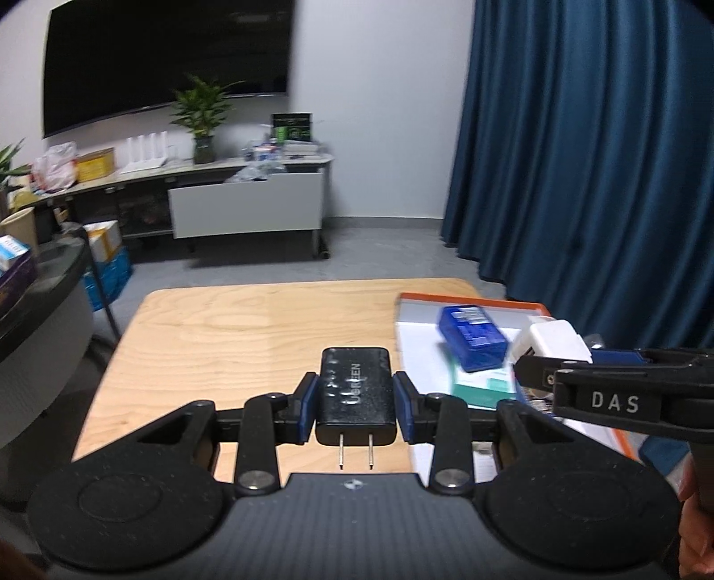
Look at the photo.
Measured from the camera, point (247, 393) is 344mm away.
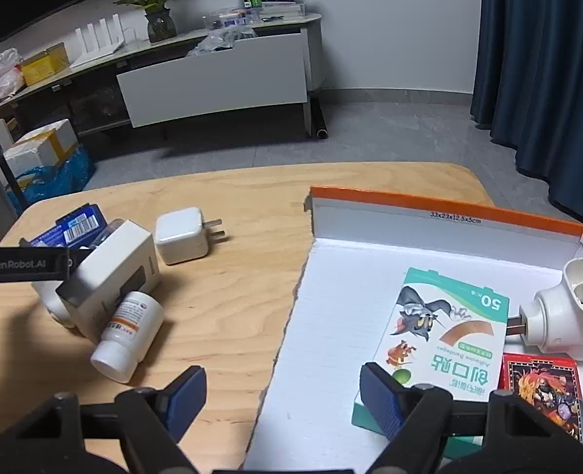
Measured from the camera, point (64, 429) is 60mm away.
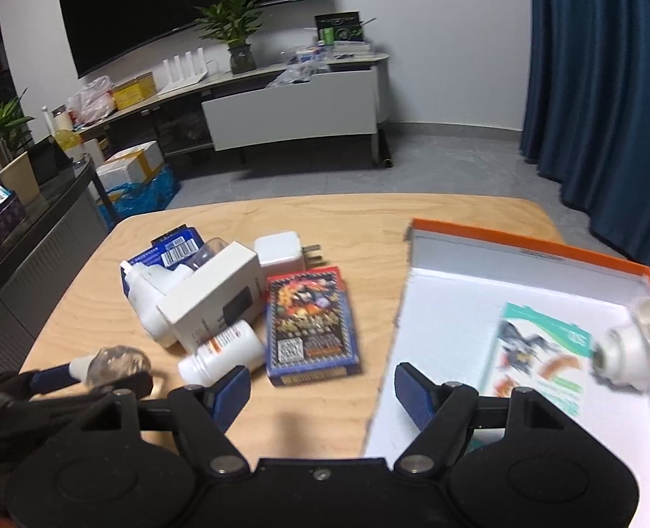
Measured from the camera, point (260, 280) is 231mm away.
